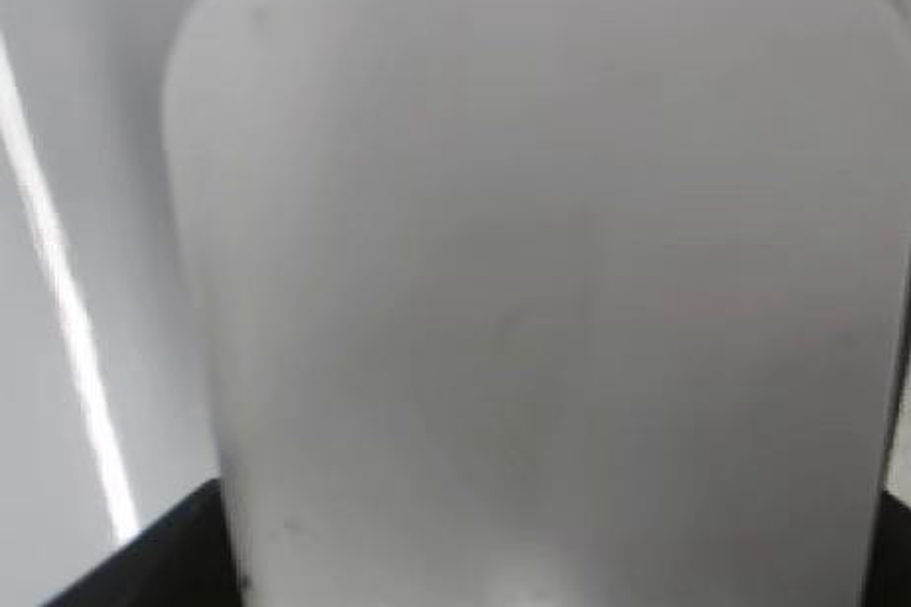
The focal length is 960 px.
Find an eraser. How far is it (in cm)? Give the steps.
Pixel: (537, 391)
Opposite edges: (210, 383), (892, 383)
Span in the image = 892 − 210 = 682 px
Physical span ≈ 6.6 cm
Distance = focal length × physical span / span in the image = 960 × 6.6 / 682 = 9.3 cm
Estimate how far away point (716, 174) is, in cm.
8.4
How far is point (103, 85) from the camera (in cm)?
12.1
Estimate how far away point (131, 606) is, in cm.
8.7
